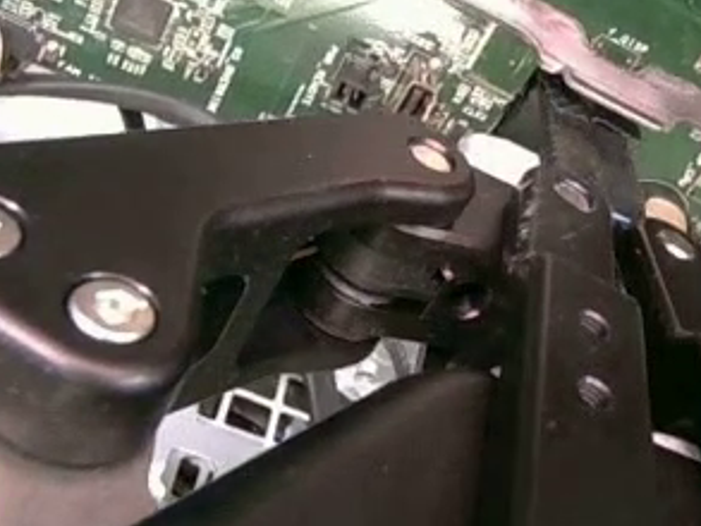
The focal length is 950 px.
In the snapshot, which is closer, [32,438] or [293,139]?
[32,438]

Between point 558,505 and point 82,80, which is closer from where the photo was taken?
point 558,505

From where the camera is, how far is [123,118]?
8.77 inches

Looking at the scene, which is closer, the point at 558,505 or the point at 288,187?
the point at 558,505

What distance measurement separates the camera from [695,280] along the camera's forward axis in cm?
11.9

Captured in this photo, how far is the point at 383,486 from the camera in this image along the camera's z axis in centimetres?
7.3

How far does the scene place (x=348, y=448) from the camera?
0.245 feet

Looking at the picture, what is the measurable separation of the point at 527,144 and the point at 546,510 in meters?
0.092

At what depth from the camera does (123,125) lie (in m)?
0.233

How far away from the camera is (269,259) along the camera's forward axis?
0.322ft

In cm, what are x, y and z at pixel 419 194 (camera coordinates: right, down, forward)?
(0.8, -0.8, 10.9)

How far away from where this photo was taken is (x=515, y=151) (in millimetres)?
137

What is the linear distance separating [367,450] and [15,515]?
0.97 inches

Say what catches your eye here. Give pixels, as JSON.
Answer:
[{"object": "cpu cover", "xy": [580, 53]}]

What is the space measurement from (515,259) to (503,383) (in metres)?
0.025

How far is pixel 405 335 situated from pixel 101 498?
48 mm

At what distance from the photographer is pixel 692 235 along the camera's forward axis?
0.134 metres

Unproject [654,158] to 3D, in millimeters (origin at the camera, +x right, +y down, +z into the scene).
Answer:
(70, -24, 211)
